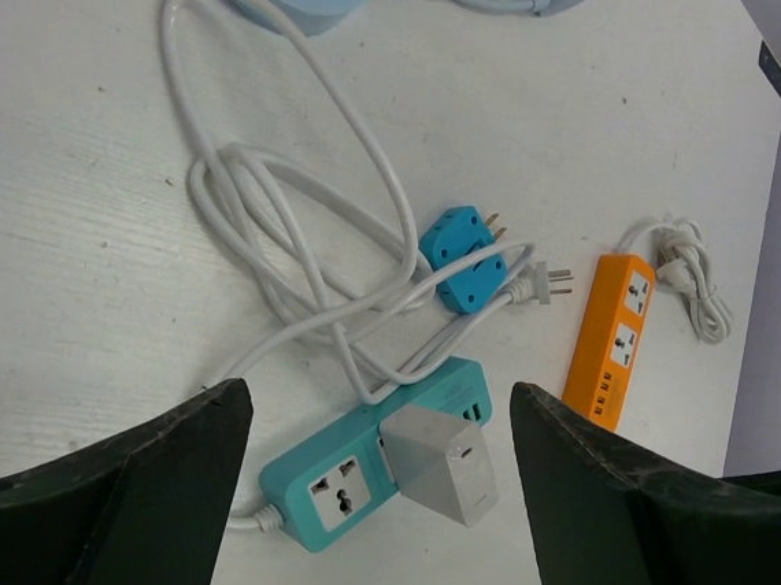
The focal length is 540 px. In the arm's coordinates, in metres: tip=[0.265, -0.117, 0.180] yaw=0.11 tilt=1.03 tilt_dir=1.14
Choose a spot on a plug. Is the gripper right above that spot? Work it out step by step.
Plug: at (437, 451)
Going straight down, the gripper lands at: (182, 351)
Error right in the picture ~ 0.102 m
Error up in the picture ~ -0.052 m
Picture right, in the arm's axes = (cos(yaw), sin(yaw)) = (cos(0.11), sin(0.11)) = (0.994, 0.110)
Picture up, in the arm's axes = (-sin(yaw), cos(yaw)) = (-0.110, 0.994)
Move = error right * picture right + error up * picture up = 0.102 * (0.994, 0.110) + (-0.052) * (-0.110, 0.994) = (0.107, -0.040) m
Target = tip + move = (0.265, -0.117) + (0.107, -0.040) = (0.372, -0.157) m
Length of the move = sqrt(0.107**2 + (-0.040)**2) = 0.114 m
Lined up (within 0.02 m)? 0.114 >= 0.02, so no
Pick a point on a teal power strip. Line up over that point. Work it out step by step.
Teal power strip: at (324, 485)
Going straight down, the gripper lands at: (182, 351)
Error right in the picture ~ 0.068 m
Error up in the picture ~ -0.078 m
Picture right, in the arm's axes = (cos(yaw), sin(yaw)) = (cos(0.11), sin(0.11)) = (0.994, 0.110)
Picture up, in the arm's axes = (-sin(yaw), cos(yaw)) = (-0.110, 0.994)
Move = error right * picture right + error up * picture up = 0.068 * (0.994, 0.110) + (-0.078) * (-0.110, 0.994) = (0.076, -0.070) m
Target = tip + move = (0.265, -0.117) + (0.076, -0.070) = (0.341, -0.187) m
Length of the move = sqrt(0.076**2 + (-0.070)**2) = 0.103 m
Lined up to begin with (within 0.02 m)? 0.103 >= 0.02, so no
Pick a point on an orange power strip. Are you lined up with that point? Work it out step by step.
Orange power strip: at (607, 345)
Going straight down, the gripper lands at: (182, 351)
Error right in the picture ~ 0.344 m
Error up in the picture ~ -0.012 m
Picture right, in the arm's axes = (cos(yaw), sin(yaw)) = (cos(0.11), sin(0.11)) = (0.994, 0.110)
Picture up, in the arm's axes = (-sin(yaw), cos(yaw)) = (-0.110, 0.994)
Move = error right * picture right + error up * picture up = 0.344 * (0.994, 0.110) + (-0.012) * (-0.110, 0.994) = (0.343, 0.026) m
Target = tip + move = (0.265, -0.117) + (0.343, 0.026) = (0.608, -0.091) m
Length of the move = sqrt(0.343**2 + 0.026**2) = 0.344 m
Lined up (within 0.02 m)? 0.344 >= 0.02, so no
